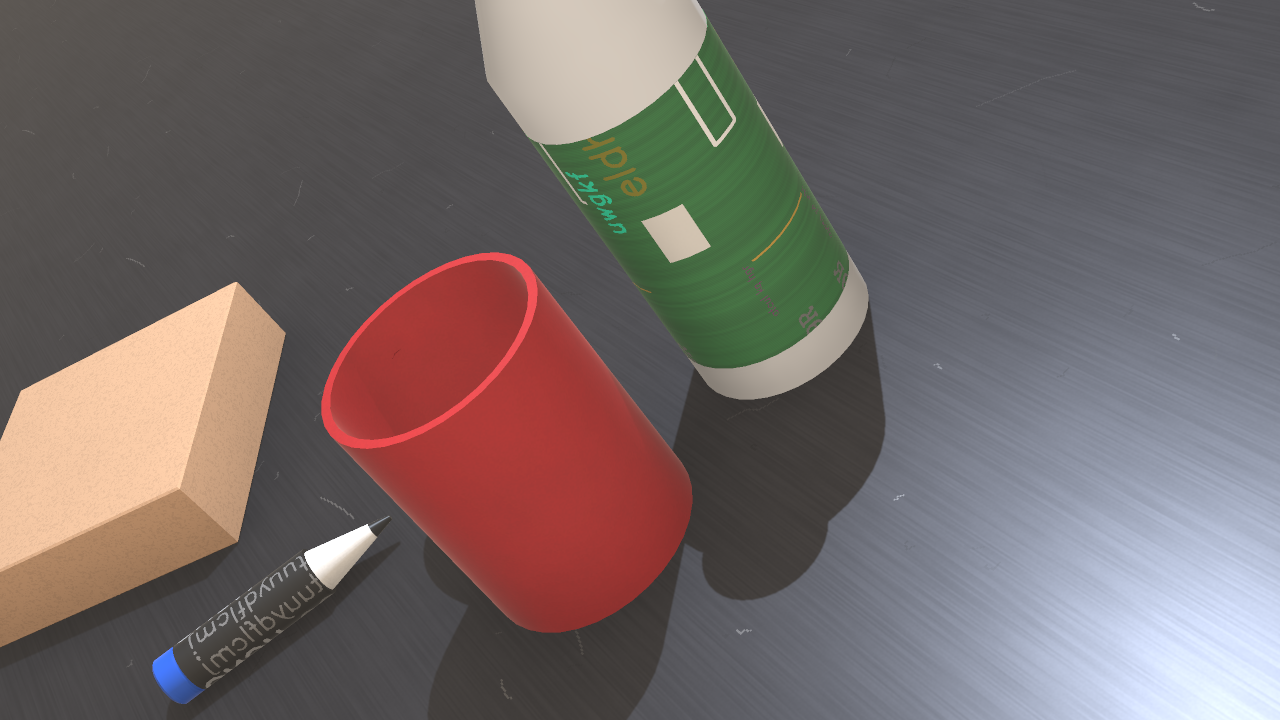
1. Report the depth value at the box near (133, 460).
0.589 metres
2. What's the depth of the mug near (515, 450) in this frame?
0.412 metres
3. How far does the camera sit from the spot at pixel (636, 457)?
0.443 metres
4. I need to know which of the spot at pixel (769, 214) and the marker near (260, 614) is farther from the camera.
the marker near (260, 614)
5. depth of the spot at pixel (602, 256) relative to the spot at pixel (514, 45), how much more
0.176 metres
